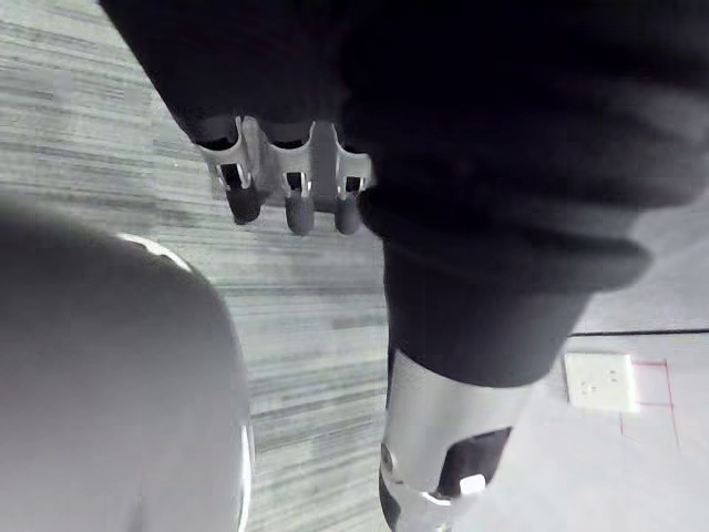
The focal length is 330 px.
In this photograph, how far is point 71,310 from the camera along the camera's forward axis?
0.10 m

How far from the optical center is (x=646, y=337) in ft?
1.62

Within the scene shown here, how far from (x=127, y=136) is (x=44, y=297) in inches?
22.18

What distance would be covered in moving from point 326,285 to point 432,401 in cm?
66.6

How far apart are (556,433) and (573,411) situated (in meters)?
0.06

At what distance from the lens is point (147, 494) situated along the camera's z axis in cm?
9.6

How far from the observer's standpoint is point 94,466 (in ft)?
0.28

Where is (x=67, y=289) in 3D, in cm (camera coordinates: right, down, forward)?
(-9.3, 0.4, 10.4)

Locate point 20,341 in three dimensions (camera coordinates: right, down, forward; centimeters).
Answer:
(-8.9, 1.7, 8.5)

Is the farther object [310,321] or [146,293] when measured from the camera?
[310,321]

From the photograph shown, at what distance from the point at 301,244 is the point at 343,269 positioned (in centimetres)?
11.4

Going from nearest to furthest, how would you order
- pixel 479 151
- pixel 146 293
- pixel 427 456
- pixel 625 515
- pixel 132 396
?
pixel 479 151, pixel 427 456, pixel 132 396, pixel 146 293, pixel 625 515

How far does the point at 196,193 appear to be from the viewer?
0.58 metres

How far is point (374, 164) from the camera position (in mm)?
65

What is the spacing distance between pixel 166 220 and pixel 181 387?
517 mm

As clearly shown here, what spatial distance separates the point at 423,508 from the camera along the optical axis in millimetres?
83

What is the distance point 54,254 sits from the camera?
112 millimetres

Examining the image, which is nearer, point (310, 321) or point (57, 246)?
point (57, 246)

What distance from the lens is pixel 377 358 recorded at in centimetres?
78.0

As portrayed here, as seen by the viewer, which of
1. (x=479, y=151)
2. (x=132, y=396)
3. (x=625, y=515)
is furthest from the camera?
(x=625, y=515)

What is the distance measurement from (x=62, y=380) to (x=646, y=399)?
0.66 metres

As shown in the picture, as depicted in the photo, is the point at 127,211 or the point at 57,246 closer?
the point at 57,246

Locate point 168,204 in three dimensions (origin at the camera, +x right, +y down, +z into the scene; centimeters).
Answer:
(-32.3, -11.9, 55.3)
